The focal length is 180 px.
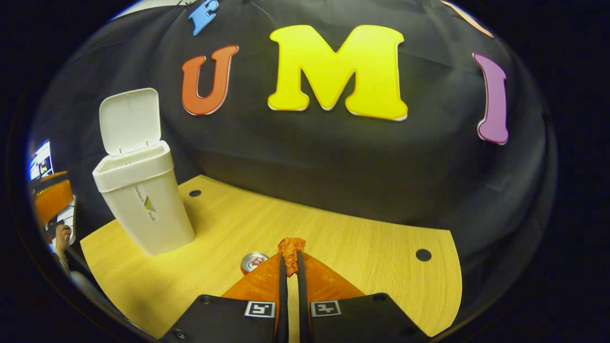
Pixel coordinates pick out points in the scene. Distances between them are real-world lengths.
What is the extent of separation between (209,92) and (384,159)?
0.620 meters

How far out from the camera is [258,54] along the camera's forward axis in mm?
418

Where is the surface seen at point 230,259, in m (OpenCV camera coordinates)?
(-0.183, 0.251, 0.369)

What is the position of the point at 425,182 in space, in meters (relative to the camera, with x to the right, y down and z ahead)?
(0.340, 0.034, 0.416)

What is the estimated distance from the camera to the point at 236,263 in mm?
361

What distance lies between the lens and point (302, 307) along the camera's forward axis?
0.061 meters

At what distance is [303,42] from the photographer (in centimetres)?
36.5

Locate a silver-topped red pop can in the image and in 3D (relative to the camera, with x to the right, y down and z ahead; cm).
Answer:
(254,261), at (-8.7, 17.9, 26.6)

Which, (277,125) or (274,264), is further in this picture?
(277,125)

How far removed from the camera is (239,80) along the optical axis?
466 mm

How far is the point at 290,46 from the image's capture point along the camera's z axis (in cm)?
38.0

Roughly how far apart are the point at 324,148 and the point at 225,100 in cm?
37.5

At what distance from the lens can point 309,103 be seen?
1.399ft

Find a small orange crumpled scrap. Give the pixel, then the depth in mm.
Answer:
(291, 245), 140 mm

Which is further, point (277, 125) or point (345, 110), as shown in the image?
point (277, 125)

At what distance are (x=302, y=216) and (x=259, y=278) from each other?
48.2 cm

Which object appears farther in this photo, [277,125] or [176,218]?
[277,125]

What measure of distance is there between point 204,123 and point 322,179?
1.595 feet

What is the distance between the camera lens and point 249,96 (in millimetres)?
478
